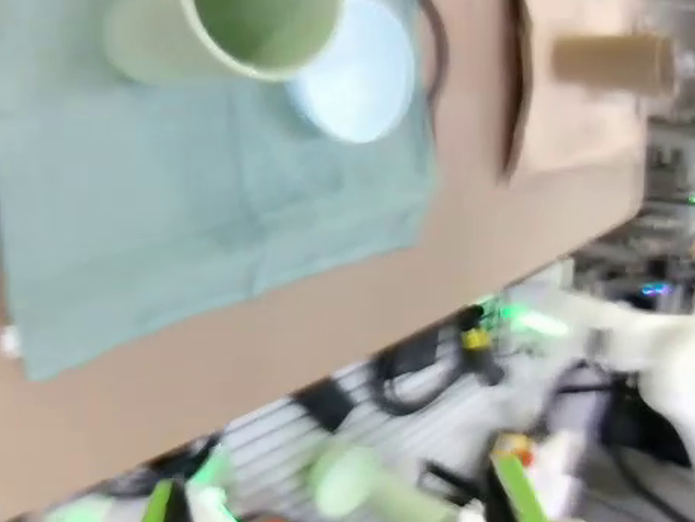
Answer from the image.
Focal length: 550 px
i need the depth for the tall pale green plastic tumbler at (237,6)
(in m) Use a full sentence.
The distance from the camera to the tall pale green plastic tumbler at (237,6) is 0.289 m.

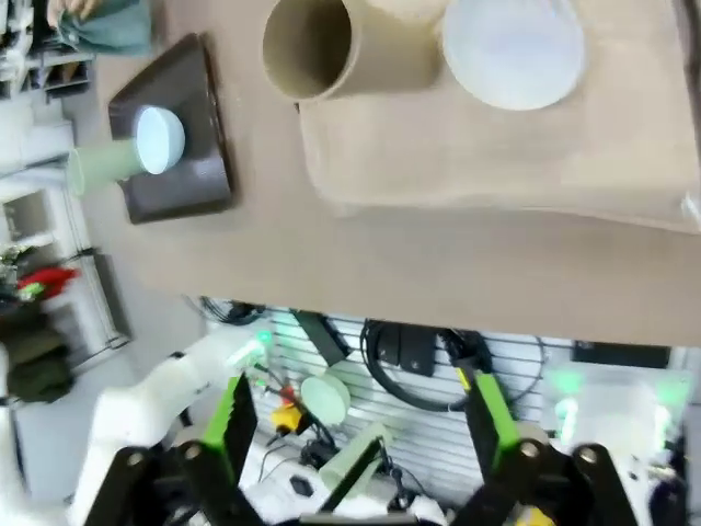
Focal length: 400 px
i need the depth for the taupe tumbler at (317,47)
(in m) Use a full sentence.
The distance from the camera to the taupe tumbler at (317,47) is 0.289 m.

